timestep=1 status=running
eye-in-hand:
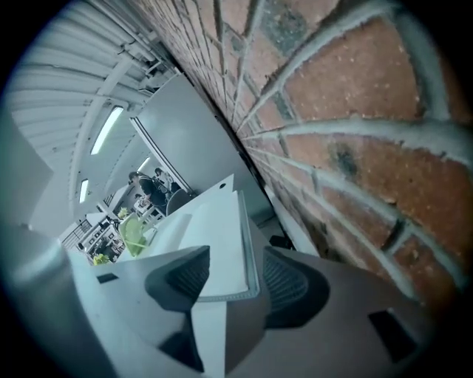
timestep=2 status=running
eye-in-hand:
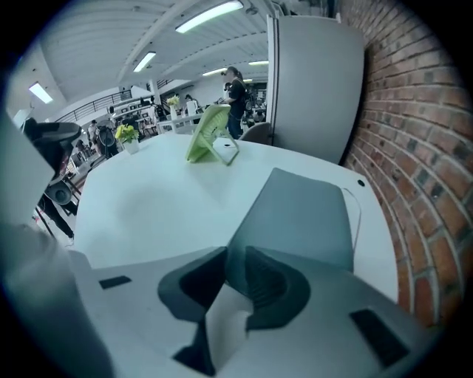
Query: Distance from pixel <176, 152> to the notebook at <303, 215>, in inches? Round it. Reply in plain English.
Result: That's roughly 17 inches.
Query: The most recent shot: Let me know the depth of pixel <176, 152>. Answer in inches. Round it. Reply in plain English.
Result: That's 15 inches.
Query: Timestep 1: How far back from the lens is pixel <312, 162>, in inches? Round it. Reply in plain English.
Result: Somewhere near 5 inches.
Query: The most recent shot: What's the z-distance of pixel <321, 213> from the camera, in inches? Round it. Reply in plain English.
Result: It's 5 inches away.
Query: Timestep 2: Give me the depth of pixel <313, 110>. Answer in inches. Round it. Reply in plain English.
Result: It's 20 inches away.
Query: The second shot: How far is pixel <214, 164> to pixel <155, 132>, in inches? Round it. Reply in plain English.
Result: Just about 186 inches.
